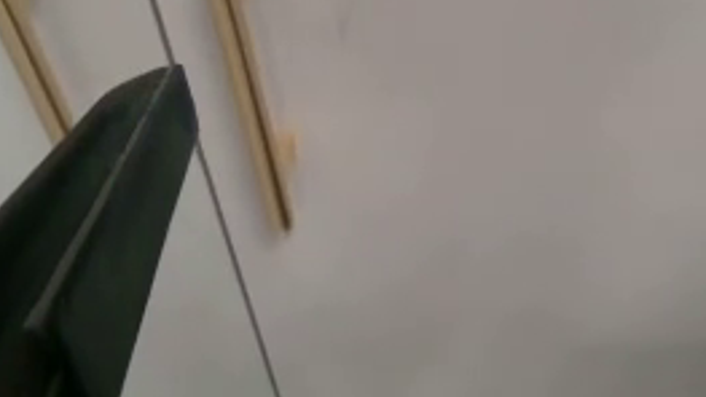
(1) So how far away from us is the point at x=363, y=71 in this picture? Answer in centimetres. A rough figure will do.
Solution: 31 centimetres or so.
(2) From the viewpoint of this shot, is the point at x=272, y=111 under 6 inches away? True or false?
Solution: false
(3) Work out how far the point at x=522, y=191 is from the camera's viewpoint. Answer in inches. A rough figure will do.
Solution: Approximately 14 inches.
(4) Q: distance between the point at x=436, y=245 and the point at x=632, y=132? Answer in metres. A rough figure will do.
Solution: That's roughly 0.11 metres.
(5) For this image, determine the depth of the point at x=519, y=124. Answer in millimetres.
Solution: Somewhere near 318 millimetres.
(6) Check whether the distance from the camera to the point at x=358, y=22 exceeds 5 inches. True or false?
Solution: true
